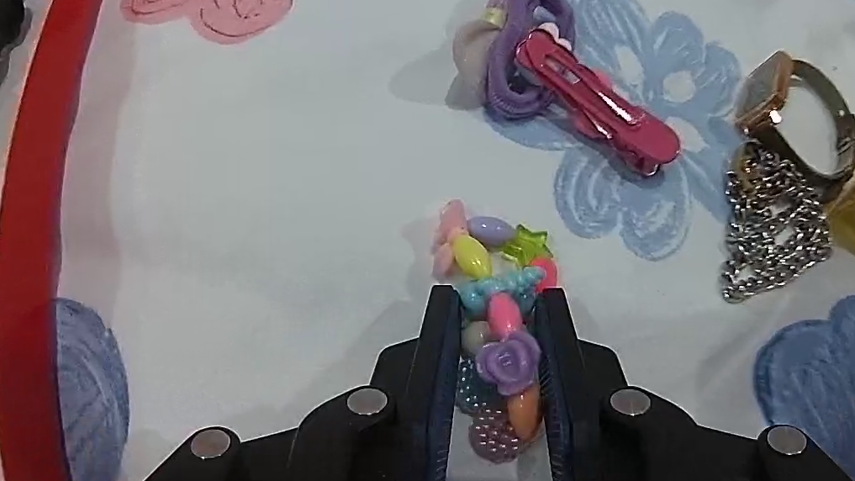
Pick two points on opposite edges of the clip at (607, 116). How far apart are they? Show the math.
Actual size ≈ 5.7 cm
Edges: (519, 47), (667, 163)
Apparent size = sqrt((667 - 519)^2 + (163 - 47)^2) = 188 px
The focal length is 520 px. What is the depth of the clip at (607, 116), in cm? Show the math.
Depth = focal length * actual size / apparent size = 520 * 5.7 / 188 = 15.8 cm
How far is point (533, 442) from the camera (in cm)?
11.3
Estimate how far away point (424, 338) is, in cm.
9.8
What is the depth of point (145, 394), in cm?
9.8
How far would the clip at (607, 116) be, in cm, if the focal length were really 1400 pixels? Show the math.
Depth = focal length * actual size / apparent size = 1400 * 5.7 / 188 = 42.4 cm
